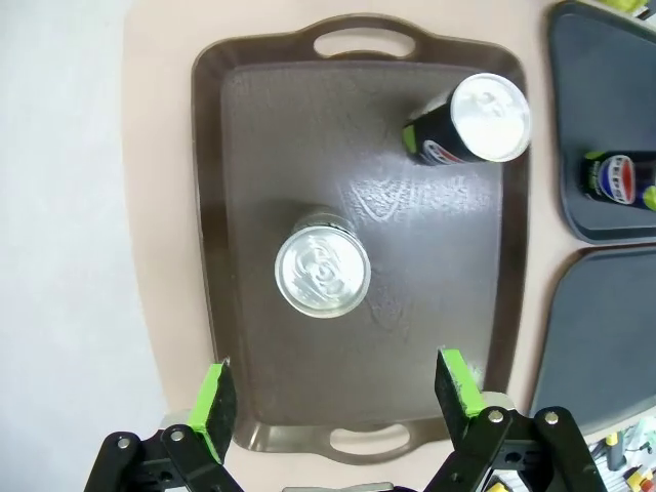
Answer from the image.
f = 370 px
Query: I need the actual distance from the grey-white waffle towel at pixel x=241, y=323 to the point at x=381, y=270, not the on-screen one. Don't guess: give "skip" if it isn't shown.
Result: skip
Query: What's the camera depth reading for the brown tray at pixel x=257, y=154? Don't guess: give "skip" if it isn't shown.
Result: approximately 29.4 centimeters
